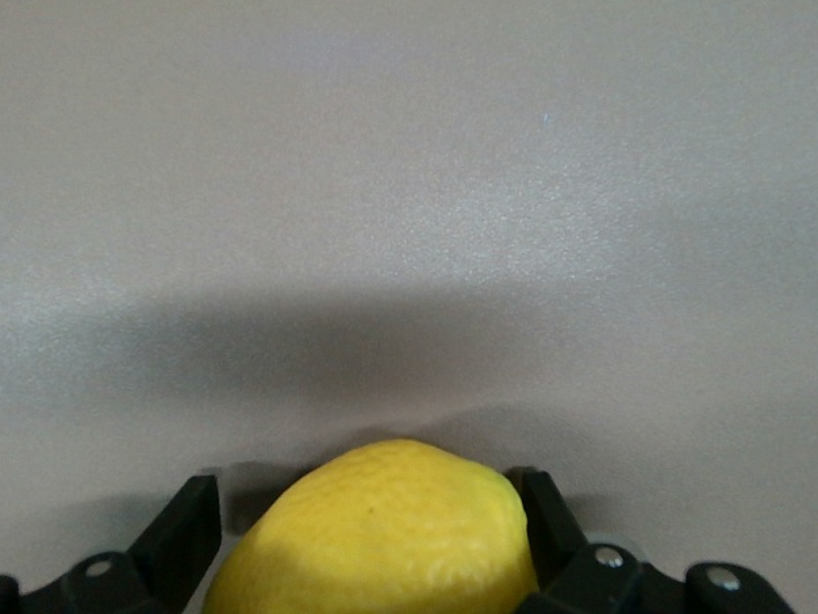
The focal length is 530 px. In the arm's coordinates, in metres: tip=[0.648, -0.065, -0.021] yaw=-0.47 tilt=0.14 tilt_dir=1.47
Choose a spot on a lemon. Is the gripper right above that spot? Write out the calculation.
Lemon: pixel (400, 526)
Where the gripper would land: (371, 482)
Error right in the picture ≈ 0.012 m
Error up in the picture ≈ 0.008 m (as if seen from straight overhead; perspective puts the point's pixel below the landing spot)
Picture right, in the arm's axes = (cos(yaw), sin(yaw)) = (cos(-0.47), sin(-0.47)) = (0.892, -0.453)
Picture up, in the arm's axes = (-sin(yaw), cos(yaw)) = (0.453, 0.892)
Move = error right × picture right + error up × picture up = 0.012 × (0.892, -0.453) + 0.008 × (0.453, 0.892) = (0.014, 0.002) m
New position = tip + move = (0.648, -0.065) + (0.014, 0.002) = (0.662, -0.063) m
Length of the move = √(0.014² + 0.002²) = 0.014 m
Lined up (within 0.02 m)? 0.014 < 0.02, so yes
